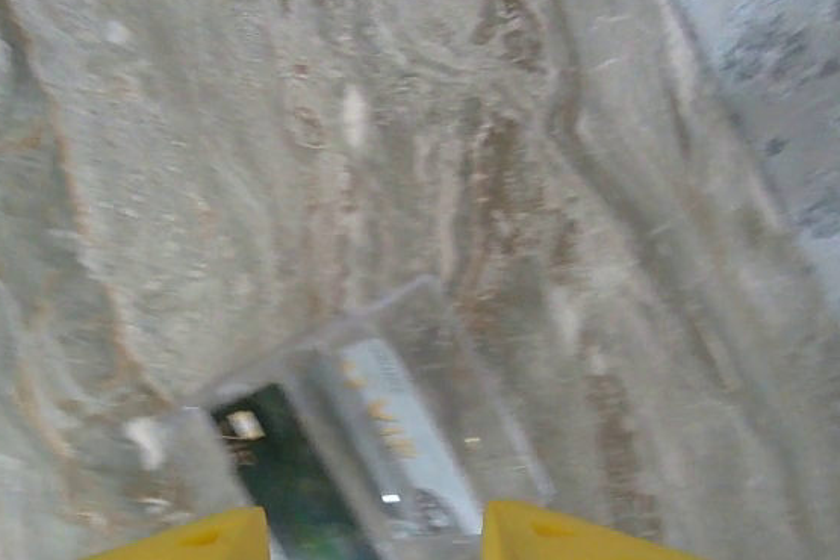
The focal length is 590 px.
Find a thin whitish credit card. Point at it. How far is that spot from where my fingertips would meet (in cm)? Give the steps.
Where the fingertips would meet: at (376, 531), depth ≈ 9.3 cm
Thin whitish credit card: at (373, 368), depth ≈ 25.2 cm
Ahead = object depth - fingertip depth = 25.2 - 9.3 = 15.9 cm
Right of the fingertips ≈ 0.0 cm
Down from the fingertips ≈ -1.0 cm
Distance = sqrt(ahead^2 + right^2 + down^2) = sqrt(15.9^2 + 0.0^2 + (-1.0)^2) = 15.9 cm
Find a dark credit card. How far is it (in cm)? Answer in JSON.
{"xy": [312, 522], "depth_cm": 22.3}
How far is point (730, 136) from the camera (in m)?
0.391
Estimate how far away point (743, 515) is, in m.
0.351
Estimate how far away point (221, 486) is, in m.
0.252
